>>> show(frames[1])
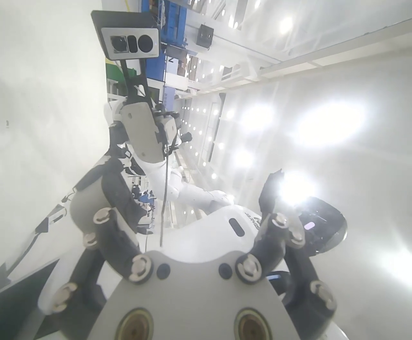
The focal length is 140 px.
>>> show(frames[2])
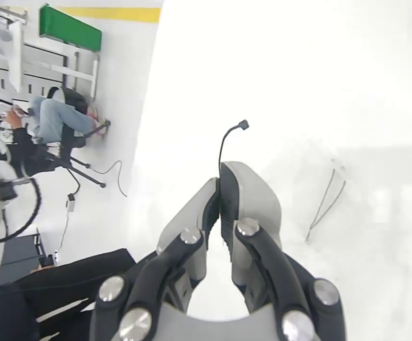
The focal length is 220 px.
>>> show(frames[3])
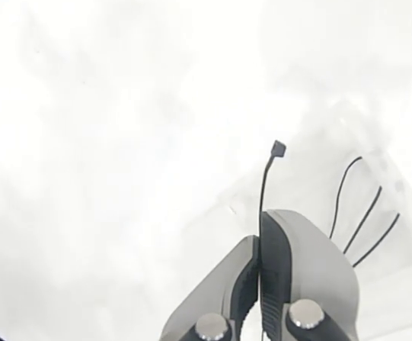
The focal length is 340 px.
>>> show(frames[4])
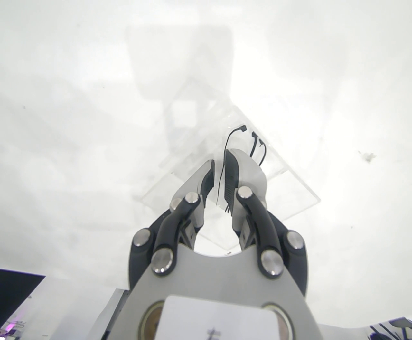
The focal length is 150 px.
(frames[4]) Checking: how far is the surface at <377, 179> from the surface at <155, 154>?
0.2 meters
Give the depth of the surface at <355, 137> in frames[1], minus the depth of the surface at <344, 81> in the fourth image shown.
1.8 meters
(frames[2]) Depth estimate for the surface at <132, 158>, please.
1.9 meters
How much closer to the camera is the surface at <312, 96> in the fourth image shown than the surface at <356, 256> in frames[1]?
1.7 meters
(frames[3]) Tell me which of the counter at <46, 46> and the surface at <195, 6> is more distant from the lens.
The counter at <46, 46>
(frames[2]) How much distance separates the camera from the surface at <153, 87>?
0.5 meters
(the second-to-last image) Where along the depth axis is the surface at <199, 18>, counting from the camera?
0.2 meters
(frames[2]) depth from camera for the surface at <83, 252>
2.7 meters
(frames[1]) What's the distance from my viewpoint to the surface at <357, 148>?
1.9 meters
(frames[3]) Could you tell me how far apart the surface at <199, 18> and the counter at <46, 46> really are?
0.1 meters
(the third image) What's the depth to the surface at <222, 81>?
0.2 meters
